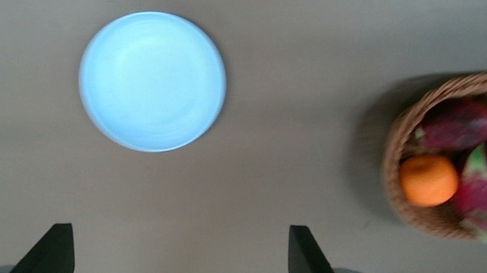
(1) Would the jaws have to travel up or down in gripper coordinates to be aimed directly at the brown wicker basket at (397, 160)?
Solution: down
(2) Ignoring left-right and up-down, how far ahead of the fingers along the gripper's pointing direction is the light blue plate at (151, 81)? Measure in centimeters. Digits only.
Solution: 37.2
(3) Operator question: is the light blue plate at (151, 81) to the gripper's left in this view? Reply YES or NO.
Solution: YES.
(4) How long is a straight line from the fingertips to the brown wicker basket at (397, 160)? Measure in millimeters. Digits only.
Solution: 432
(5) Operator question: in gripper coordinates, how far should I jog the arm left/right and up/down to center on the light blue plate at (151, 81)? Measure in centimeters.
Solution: left 6.6, then up 6.9
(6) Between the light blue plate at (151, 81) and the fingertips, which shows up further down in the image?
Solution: The fingertips.
